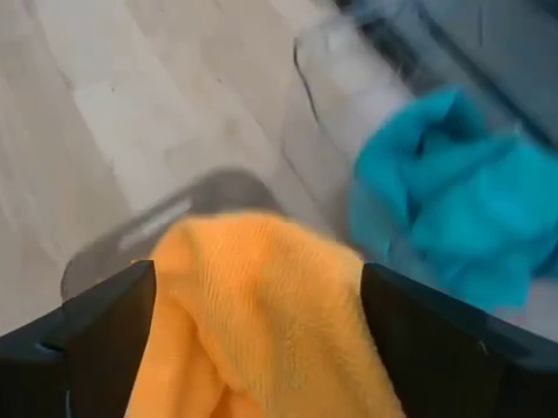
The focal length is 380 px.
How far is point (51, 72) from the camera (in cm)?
35.5
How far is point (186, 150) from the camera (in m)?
0.33
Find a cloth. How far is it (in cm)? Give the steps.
Pixel: (471, 204)
Opposite edges: (430, 276), (522, 137)
Span in pixels = √((522 - 430)² + (276 - 137)²) = 167 px
Physical span ≈ 11.2 cm
Distance = focal length · physical span / span in pixels = 380 · 11.2 / 167 = 25.5 cm
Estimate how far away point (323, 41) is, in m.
0.39
